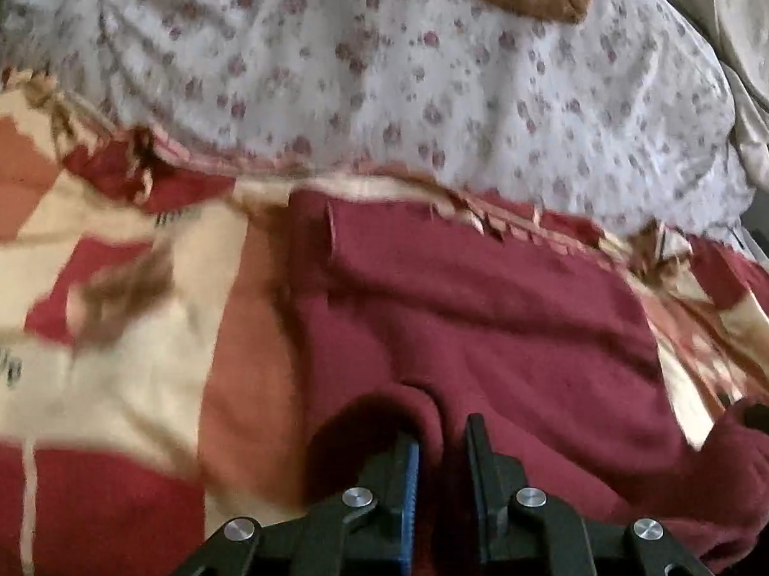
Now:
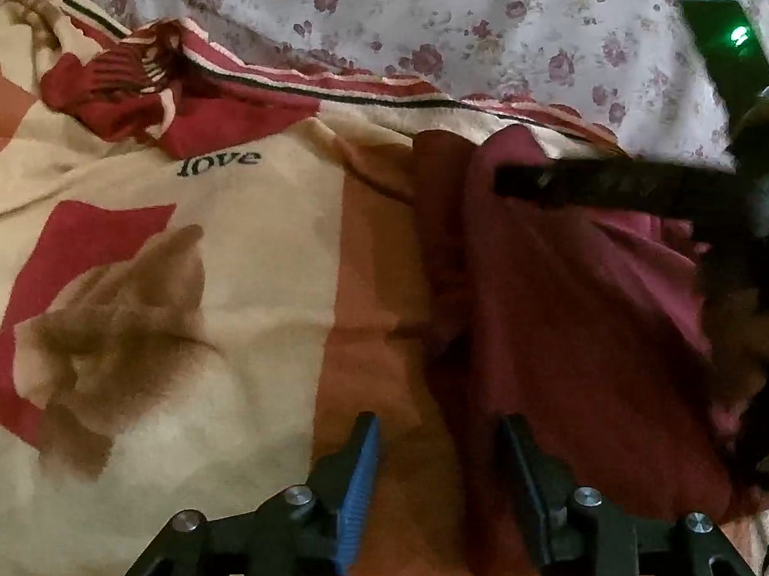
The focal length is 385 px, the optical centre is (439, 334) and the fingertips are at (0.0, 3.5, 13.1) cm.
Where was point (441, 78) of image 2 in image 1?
[310, 156]
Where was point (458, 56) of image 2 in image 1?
[320, 139]
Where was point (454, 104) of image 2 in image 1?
[316, 173]
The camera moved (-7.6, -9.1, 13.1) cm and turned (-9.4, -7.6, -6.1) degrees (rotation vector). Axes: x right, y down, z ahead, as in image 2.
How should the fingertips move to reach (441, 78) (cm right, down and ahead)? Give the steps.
Match in image 1: (310, 156)
Lens distortion: too large to triangulate
Depth by eye ≈ 24.6 cm
Right of the camera ≈ 0.2 cm
Down from the camera ≈ -19.5 cm
Offset = (right, down, depth) - fingertips = (0.2, -19.5, 24.6) - (0.0, 3.5, 13.1) = (0.2, -23.0, 11.5) cm
Would the fingertips close on that exact spot? no
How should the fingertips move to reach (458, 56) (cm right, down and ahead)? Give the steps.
Match in image 1: (320, 139)
Lens distortion: too large to triangulate
Depth by eye ≈ 23.6 cm
Right of the camera ≈ 1.4 cm
Down from the camera ≈ -21.1 cm
Offset = (right, down, depth) - fingertips = (1.4, -21.1, 23.6) - (0.0, 3.5, 13.1) = (1.4, -24.6, 10.5) cm
Would the fingertips close on that exact spot? no
